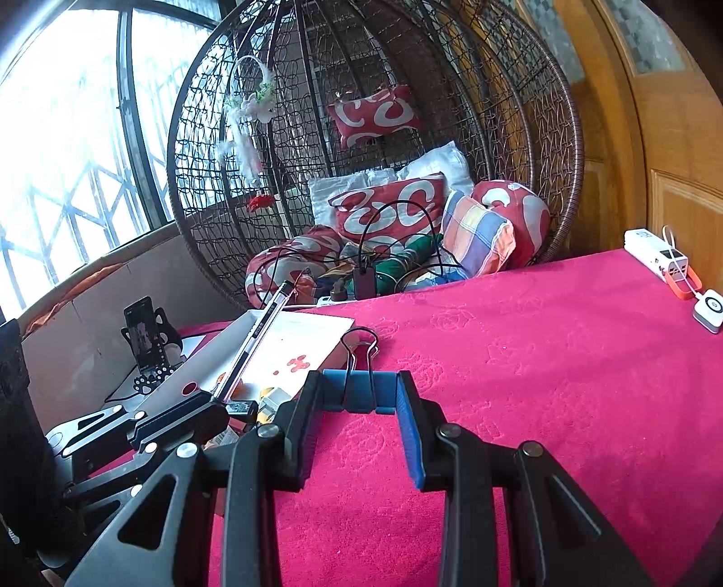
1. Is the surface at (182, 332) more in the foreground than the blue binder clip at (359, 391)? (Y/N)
N
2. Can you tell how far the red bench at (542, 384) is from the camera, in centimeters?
approximately 23 cm
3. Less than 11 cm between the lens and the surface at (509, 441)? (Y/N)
N
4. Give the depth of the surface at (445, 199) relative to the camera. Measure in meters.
approximately 0.80 m
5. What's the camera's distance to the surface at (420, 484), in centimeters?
approximately 7 cm
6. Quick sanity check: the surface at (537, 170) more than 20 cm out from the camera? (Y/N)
Y
